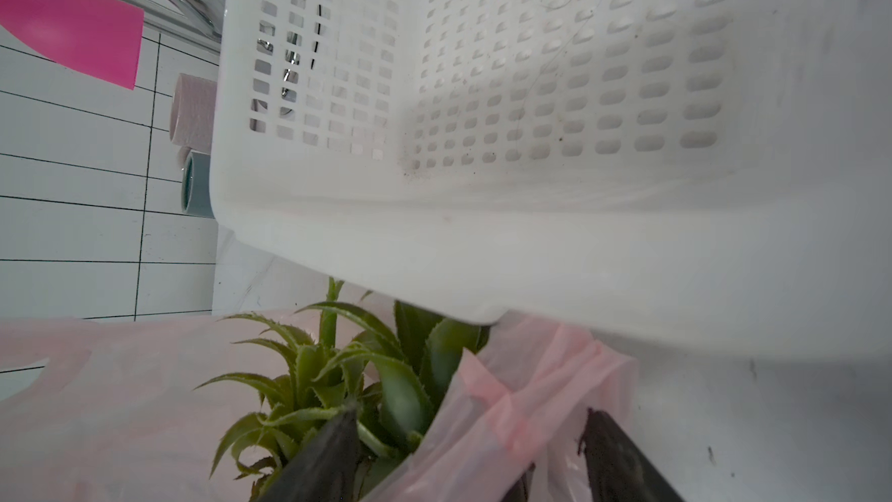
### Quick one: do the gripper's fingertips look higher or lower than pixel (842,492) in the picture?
higher

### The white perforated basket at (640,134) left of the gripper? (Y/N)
N

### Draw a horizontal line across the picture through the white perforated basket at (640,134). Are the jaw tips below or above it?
below

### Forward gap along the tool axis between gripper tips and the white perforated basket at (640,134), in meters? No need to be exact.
0.07 meters

